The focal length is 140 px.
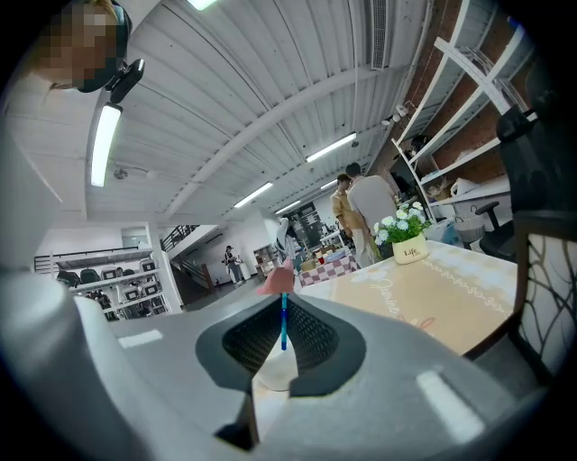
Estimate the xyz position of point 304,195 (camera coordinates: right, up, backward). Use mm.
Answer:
(604, 1115, -4686)

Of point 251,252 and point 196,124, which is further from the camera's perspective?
point 251,252

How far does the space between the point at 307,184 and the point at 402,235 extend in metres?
4.612

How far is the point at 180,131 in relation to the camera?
1317mm

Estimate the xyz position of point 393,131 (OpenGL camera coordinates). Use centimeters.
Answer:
(264.6, 238.2, -244.5)

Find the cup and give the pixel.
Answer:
(270, 367)

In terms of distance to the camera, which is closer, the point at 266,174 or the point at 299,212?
the point at 266,174

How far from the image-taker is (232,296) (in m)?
3.396

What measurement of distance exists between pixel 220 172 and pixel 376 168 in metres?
4.861

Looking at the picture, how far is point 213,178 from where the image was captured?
104.90 inches

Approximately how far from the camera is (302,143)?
2.715m

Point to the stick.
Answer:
(283, 321)

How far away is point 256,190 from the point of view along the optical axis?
10.285 feet

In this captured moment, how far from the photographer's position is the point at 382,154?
3409mm

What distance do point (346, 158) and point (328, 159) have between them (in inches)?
30.82

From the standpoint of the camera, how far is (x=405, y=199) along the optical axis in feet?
9.602

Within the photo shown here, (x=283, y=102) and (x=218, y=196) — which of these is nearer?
(x=283, y=102)

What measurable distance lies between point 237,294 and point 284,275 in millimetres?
3109

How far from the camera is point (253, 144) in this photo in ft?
7.312
